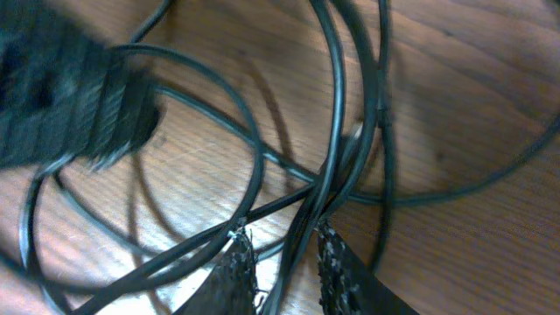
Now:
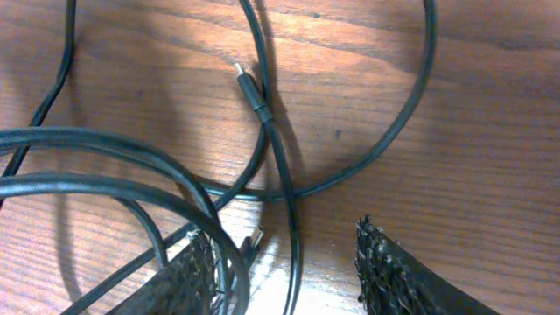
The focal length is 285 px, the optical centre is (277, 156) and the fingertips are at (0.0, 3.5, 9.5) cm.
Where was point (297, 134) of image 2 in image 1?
[400, 145]
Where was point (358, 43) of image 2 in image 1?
[485, 72]
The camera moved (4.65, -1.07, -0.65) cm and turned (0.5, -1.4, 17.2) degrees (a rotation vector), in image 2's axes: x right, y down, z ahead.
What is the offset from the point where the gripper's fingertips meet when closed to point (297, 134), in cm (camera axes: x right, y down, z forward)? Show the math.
Match in image 1: (400, 145)
Lens distortion: small
Corrected for the turn = (400, 145) rotated by (-0.5, 1.4, -17.2) degrees = (400, 110)
Shift in x = 400 - 297 = 103 px
Pixels from centre = 400 - 277 = 123 px
Depth = (focal length * move right - pixels from centre * move ahead) / shift = (285 * 4.65 - 123 * (-0.65)) / 103 = (1325.25 - (-79.95)) / 103 = 1405.2 / 103 = 13.6 cm
Right of the camera = (x - centre x) * depth / focal length = (297 - 277) * 13.6 / 285 = 1.0 cm
Down from the camera = (y - centre y) * depth / focal length = (134 - 156) * 13.6 / 285 = -1.0 cm
Offset = (right, down, depth) - fingertips = (1.0, -1.0, 13.6) - (0.0, 3.5, 9.5) = (1.0, -4.5, 4.1) cm
Between the fingers? no
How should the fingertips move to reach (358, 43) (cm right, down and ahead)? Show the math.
Match in image 1: (485, 72)
Lens distortion: small
Corrected for the turn = (485, 72) rotated by (-0.5, 1.4, -17.2) degrees = (460, 14)
Shift in x = 460 - 358 = 102 px
Pixels from centre = 460 - 277 = 183 px
Depth = (focal length * move right - pixels from centre * move ahead) / shift = (285 * 4.65 - 183 * (-0.65)) / 102 = (1325.25 - (-118.95)) / 102 = 1444.2 / 102 = 14.2 cm
Right of the camera = (x - centre x) * depth / focal length = (358 - 277) * 14.2 / 285 = 4.0 cm
Down from the camera = (y - centre y) * depth / focal length = (43 - 156) * 14.2 / 285 = -5.6 cm
Offset = (right, down, depth) - fingertips = (4.0, -5.6, 14.2) - (0.0, 3.5, 9.5) = (4.0, -9.1, 4.7) cm
Between the fingers? no
